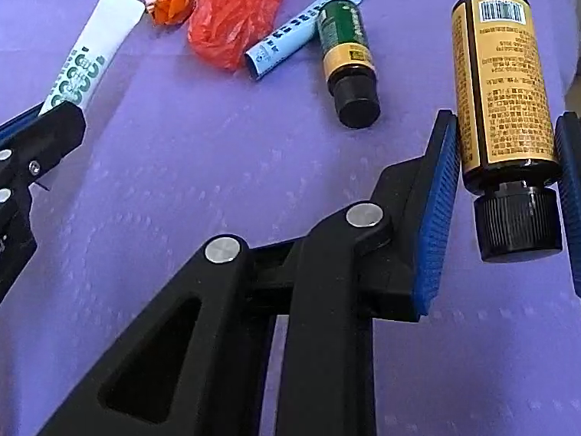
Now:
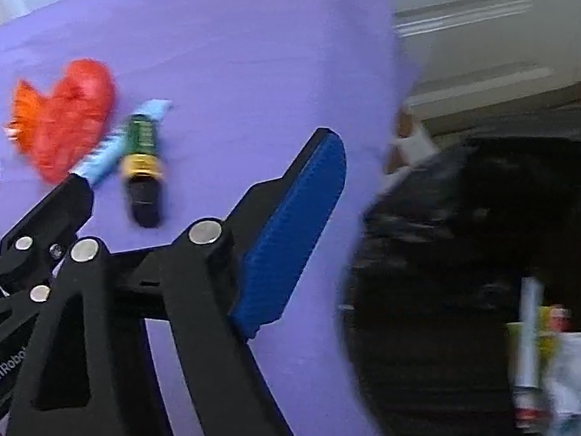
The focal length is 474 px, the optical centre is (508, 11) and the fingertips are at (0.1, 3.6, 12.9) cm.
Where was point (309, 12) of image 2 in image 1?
out of view
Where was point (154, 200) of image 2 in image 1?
[370, 96]
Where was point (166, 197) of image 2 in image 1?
[378, 96]
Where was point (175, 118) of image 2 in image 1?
[371, 10]
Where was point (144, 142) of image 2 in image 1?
[356, 30]
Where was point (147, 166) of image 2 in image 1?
[362, 58]
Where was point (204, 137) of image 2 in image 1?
[408, 36]
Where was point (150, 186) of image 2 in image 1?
[363, 80]
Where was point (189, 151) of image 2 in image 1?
[392, 49]
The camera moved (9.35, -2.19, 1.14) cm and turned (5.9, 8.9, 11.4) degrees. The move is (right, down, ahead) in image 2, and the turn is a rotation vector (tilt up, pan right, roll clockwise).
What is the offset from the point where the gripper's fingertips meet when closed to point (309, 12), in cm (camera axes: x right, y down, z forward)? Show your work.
Same point in image 1: out of view, so can't triangulate
Estimated depth ≈ 33.1 cm
Right of the camera ≈ -14.9 cm
Down from the camera ≈ 0.1 cm
From the fingertips = (right, down, depth) - fingertips = (-14.9, 0.1, 33.1) - (0.1, 3.6, 12.9) = (-15.0, -3.5, 20.2) cm
If I closed now, would that point be between the fingertips? no
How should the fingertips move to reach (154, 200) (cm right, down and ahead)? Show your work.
Same point in image 1: (370, 96)
Lens distortion: too large to triangulate
Estimated depth ≈ 16.6 cm
Right of the camera ≈ -17.0 cm
Down from the camera ≈ 9.1 cm
From the fingertips = (right, down, depth) - fingertips = (-17.0, 9.1, 16.6) - (0.1, 3.6, 12.9) = (-17.1, 5.5, 3.7) cm
If I closed now, would that point be between the fingertips? no
